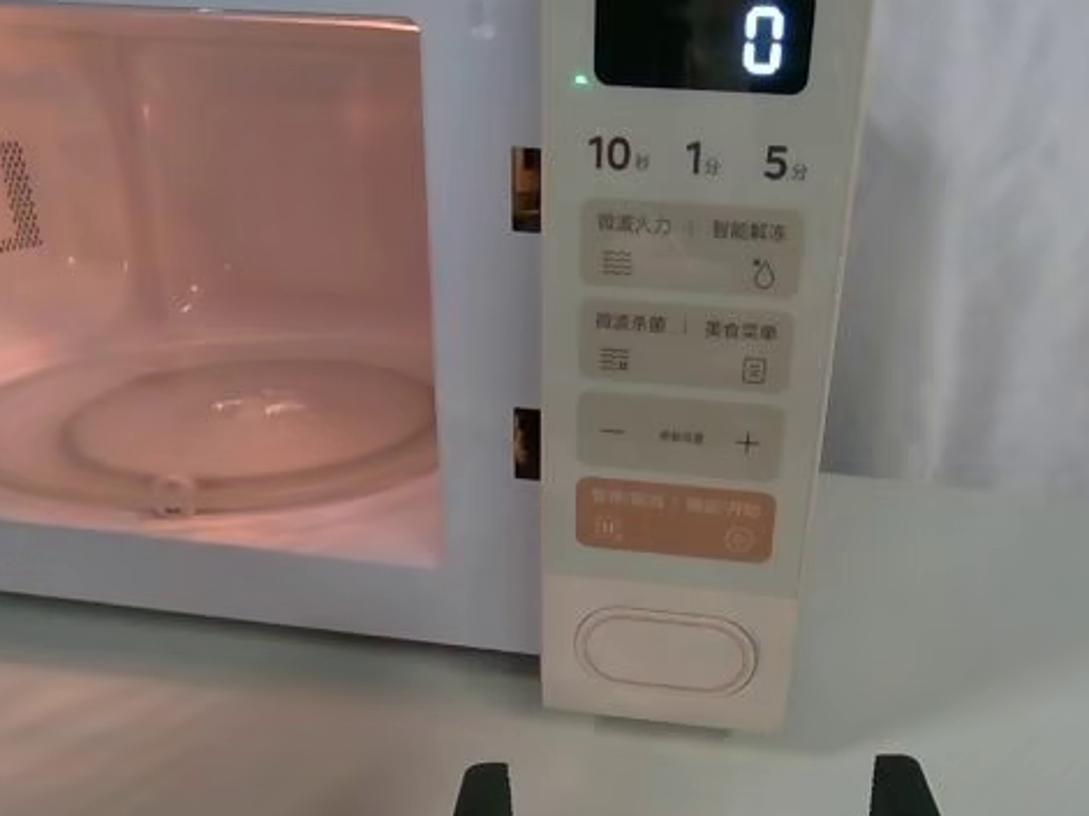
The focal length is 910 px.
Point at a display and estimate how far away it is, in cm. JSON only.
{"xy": [734, 38], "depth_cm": 21.9}
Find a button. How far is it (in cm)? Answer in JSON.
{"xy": [662, 650], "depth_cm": 28.9}
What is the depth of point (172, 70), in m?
0.524
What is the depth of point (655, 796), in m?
0.290
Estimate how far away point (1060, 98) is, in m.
0.524
